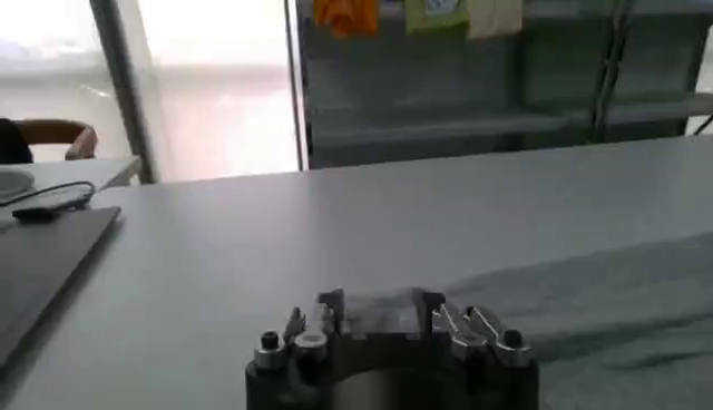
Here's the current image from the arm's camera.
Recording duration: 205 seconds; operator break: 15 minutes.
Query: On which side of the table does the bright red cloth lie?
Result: The cloth is grey, on the right.
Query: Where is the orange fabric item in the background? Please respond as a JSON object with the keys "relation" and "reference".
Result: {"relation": "on", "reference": "shelving unit"}
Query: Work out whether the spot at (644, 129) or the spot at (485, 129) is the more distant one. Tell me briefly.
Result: My answer is the spot at (644, 129).
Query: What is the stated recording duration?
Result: 205 seconds
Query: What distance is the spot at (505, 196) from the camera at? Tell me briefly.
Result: It's about 0.49 m away.
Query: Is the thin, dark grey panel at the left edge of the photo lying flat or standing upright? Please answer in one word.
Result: Flat
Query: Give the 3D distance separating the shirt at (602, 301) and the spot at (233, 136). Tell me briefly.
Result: I'd say 1.60 m.
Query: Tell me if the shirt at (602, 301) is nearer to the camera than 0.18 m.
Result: nope
